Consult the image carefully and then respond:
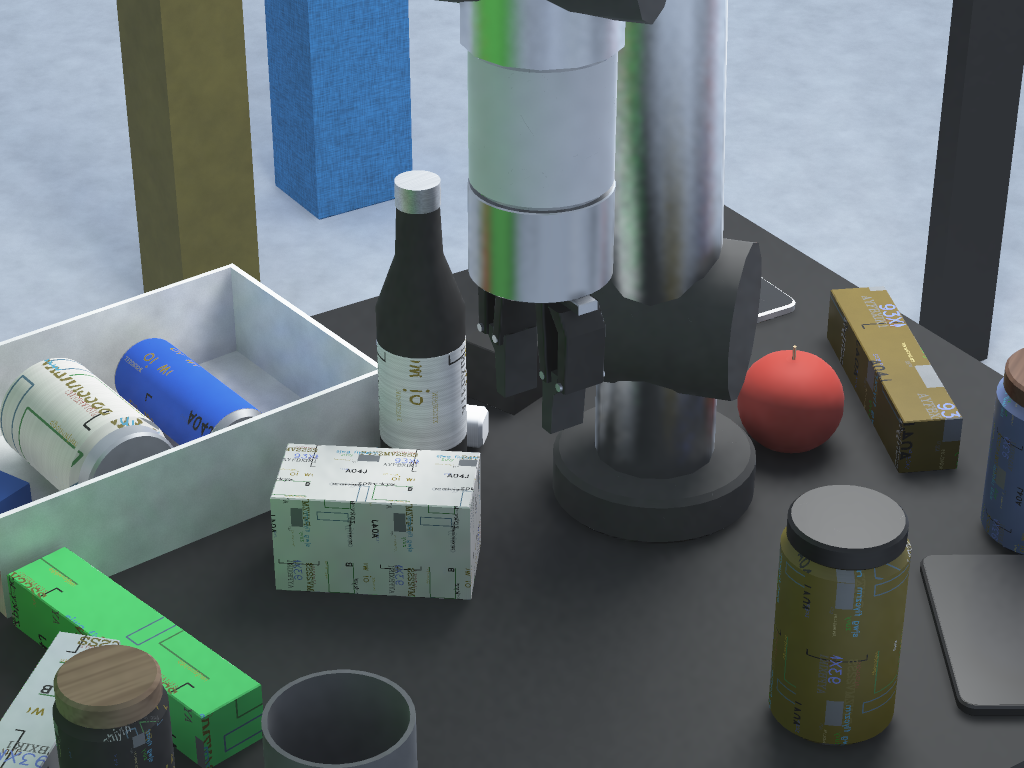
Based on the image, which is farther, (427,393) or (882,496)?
(427,393)

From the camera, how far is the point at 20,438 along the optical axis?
5.075 ft

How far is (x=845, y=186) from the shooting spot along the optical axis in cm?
355.7

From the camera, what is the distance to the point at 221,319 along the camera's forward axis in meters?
1.712

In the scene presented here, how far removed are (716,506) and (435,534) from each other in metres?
0.199

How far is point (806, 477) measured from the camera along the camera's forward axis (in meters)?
1.587

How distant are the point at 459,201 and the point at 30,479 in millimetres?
1979

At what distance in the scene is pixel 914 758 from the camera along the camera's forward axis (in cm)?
132.9

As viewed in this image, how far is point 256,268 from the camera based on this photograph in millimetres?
3123

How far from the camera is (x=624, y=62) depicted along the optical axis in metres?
1.345

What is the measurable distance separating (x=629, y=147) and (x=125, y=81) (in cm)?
178.0

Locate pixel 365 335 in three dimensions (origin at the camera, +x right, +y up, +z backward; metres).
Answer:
(-0.114, 0.038, -1.760)

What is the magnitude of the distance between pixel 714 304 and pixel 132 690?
1.554ft

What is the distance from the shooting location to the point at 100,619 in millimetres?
1378

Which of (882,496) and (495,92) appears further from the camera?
(882,496)

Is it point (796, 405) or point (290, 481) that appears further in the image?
point (796, 405)

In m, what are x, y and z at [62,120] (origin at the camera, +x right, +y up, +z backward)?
(-0.748, 0.438, -3.772)
